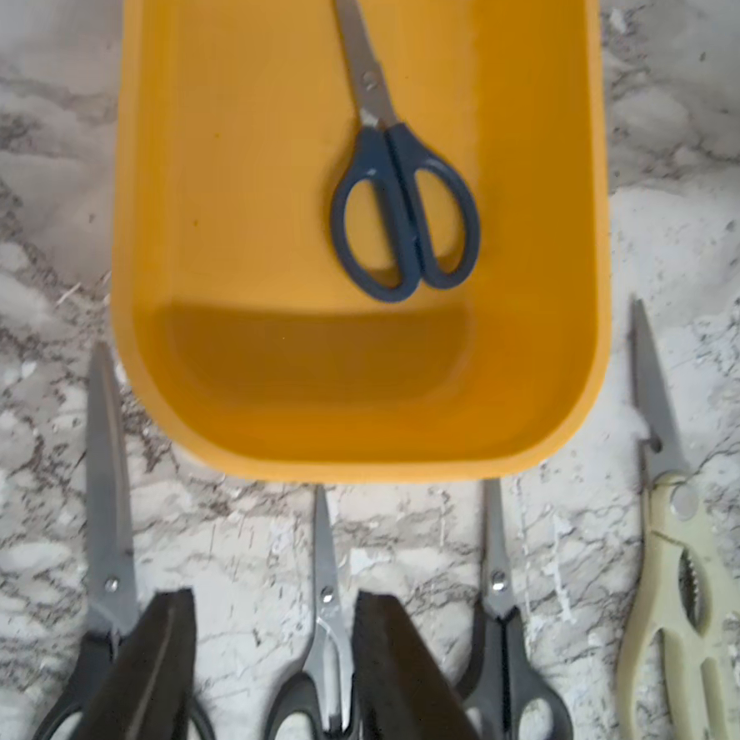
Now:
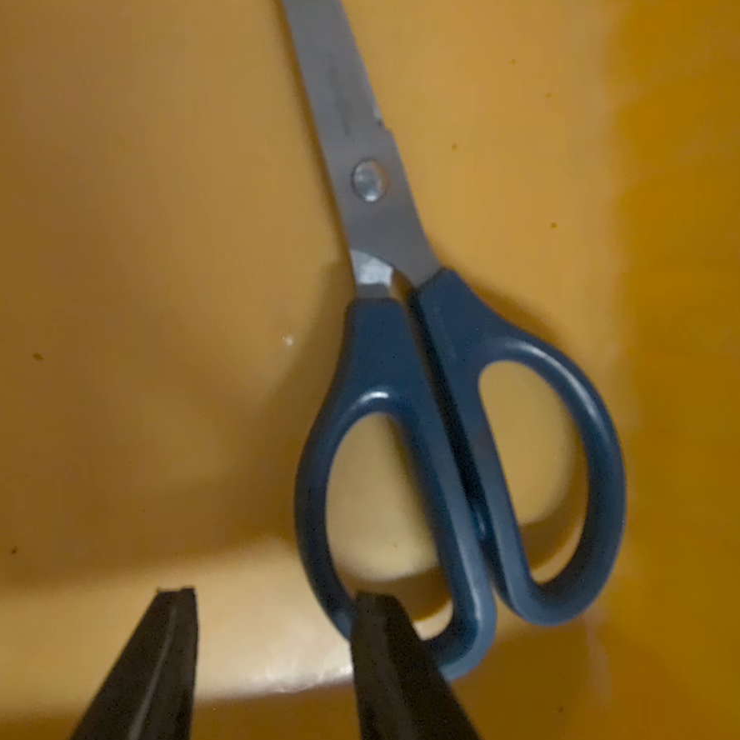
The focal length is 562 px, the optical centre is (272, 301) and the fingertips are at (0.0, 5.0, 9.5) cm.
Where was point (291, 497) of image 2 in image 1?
[327, 218]
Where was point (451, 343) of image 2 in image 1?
[403, 152]
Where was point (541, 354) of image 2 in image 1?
[444, 170]
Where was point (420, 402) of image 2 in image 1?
[388, 176]
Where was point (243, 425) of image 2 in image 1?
[307, 186]
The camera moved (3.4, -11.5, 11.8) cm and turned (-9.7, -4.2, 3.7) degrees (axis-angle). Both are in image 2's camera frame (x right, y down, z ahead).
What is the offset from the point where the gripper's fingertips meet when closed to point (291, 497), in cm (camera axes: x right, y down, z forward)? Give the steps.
Match in image 1: (327, 218)
Lens distortion: small
Corrected for the turn = (327, 218) rotated by (9.7, 4.2, -3.7) degrees = (363, 111)
Parallax in y = 111 - 497 = -386 px
Pixels from centre = 111 - 301 = -190 px
Depth = (focal length · move down - pixels from centre · move ahead) / parallax = (562 · (-11.5) - (-190) · 11.8) / (-386) = (-6463 - (-2242)) / (-386) = -4221 / (-386) = 10.9 cm
Right of the camera ≈ 0.4 cm
Down from the camera ≈ 3.6 cm
Offset = (right, down, depth) - fingertips = (0.4, 3.6, 10.9) - (0.0, 5.0, 9.5) = (0.4, -1.4, 1.4) cm
Between the fingers? no
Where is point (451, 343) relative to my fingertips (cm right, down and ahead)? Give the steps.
Match in image 1: (403, 152)
Lens distortion: small
Corrected for the turn = (403, 152) rotated by (9.7, 4.2, -3.7) degrees = (443, 29)
Parallax in y = 29 - 343 = -314 px
Pixels from centre = 29 - 301 = -272 px
Depth = (focal length · move down - pixels from centre · move ahead) / parallax = (562 · (-11.5) - (-272) · 11.8) / (-314) = (-6463 - (-3209.6)) / (-314) = -3253.4 / (-314) = 10.4 cm
Right of the camera = (x - centre x) · depth / focal length = (451 - 272) · 10.4 / 562 = 3.3 cm
Down from the camera = (y - centre y) · depth / focal length = (343 - 301) · 10.4 / 562 = 0.8 cm
Offset = (right, down, depth) - fingertips = (3.3, 0.8, 10.4) - (0.0, 5.0, 9.5) = (3.3, -4.2, 0.9) cm
Between the fingers? no
